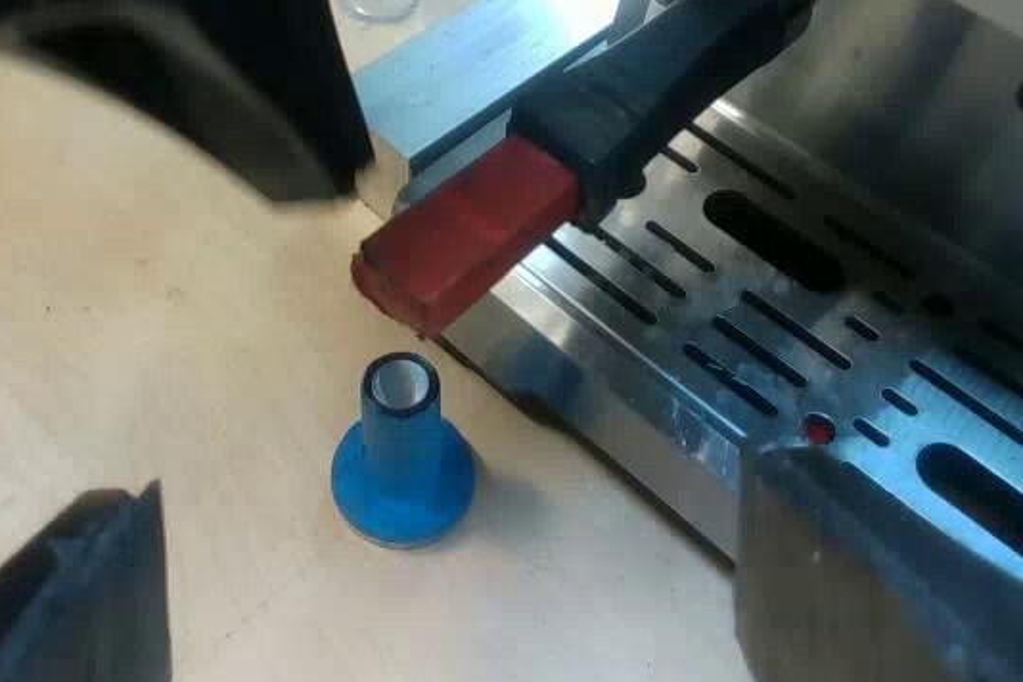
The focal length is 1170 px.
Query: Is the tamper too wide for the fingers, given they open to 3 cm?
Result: Yes.
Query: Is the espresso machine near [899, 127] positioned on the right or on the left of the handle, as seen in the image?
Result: Right.
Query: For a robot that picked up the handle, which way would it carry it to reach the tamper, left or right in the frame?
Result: Left.
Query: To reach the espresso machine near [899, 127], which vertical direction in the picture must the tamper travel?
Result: Up.
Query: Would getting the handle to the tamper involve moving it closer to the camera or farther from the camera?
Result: Farther.
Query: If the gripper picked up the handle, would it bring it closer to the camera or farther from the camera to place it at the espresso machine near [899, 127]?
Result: Farther.
